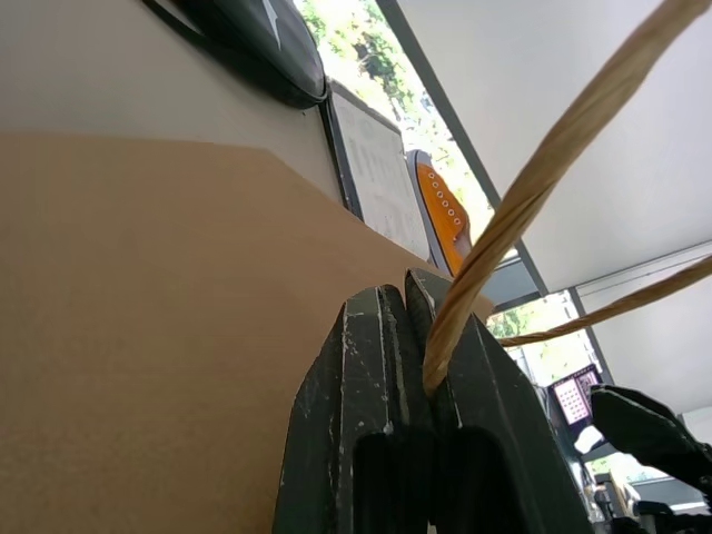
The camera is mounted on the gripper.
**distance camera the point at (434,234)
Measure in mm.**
699 millimetres

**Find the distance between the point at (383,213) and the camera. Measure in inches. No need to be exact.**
21 inches

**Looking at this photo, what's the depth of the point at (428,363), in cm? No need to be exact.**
6 centimetres

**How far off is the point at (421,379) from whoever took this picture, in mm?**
64 millimetres

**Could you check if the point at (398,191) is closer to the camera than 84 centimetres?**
yes

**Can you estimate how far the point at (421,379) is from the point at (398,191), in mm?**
543 millimetres

